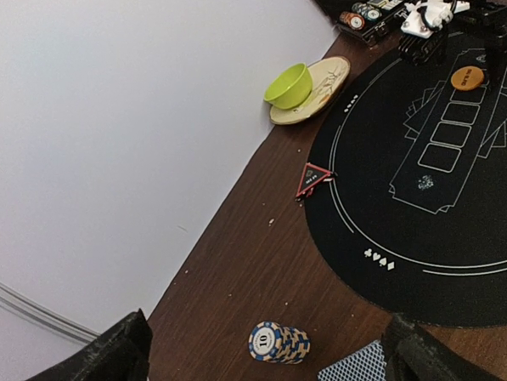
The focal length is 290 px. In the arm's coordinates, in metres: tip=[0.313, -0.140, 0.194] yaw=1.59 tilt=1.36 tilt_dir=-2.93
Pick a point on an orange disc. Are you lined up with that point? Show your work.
Orange disc: pixel (468, 78)
Where the gripper would land, going straight down: (411, 374)
Error right in the image ≈ 0.210 m
Error up in the image ≈ 0.283 m
Image right, in the arm's axes = (cos(yaw), sin(yaw)) = (cos(1.59), sin(1.59)) = (-0.019, 1.000)
Image up, in the arm's axes = (-sin(yaw), cos(yaw)) = (-1.000, -0.019)
Move = error right * image right + error up * image up = 0.210 * (-0.019, 1.000) + 0.283 * (-1.000, -0.019) = (-0.287, 0.205) m
Target = tip + move = (0.313, -0.140) + (-0.287, 0.205) = (0.026, 0.065) m
Distance to move = sqrt((-0.287)^2 + 0.205^2) = 0.353 m
Lined up (within 0.02 m)? 0.353 >= 0.02, so no
